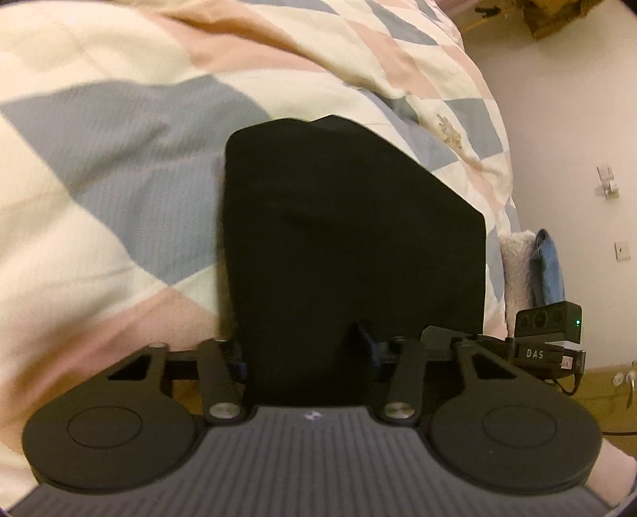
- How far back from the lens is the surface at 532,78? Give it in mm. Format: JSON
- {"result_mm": 1159}
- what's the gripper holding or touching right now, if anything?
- a piece of black fabric
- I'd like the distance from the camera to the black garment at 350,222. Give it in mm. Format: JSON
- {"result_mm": 150}
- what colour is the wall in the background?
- white or off-white
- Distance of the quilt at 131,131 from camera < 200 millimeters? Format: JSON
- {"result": true}
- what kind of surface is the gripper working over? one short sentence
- It's working over a soft, patterned cover that looks like bedding.
